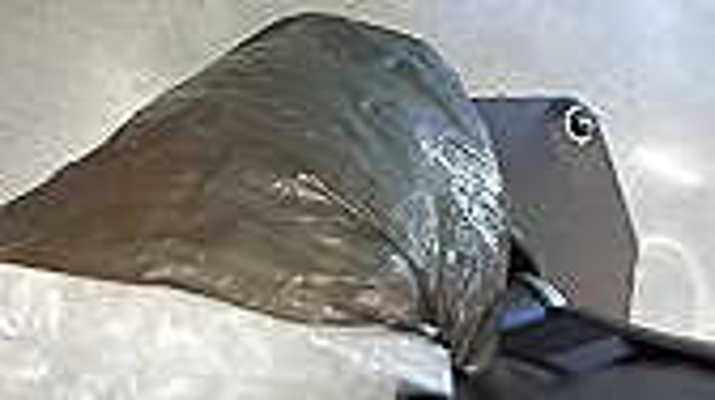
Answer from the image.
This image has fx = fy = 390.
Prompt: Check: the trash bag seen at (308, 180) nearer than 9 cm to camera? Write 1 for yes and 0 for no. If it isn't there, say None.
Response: 0

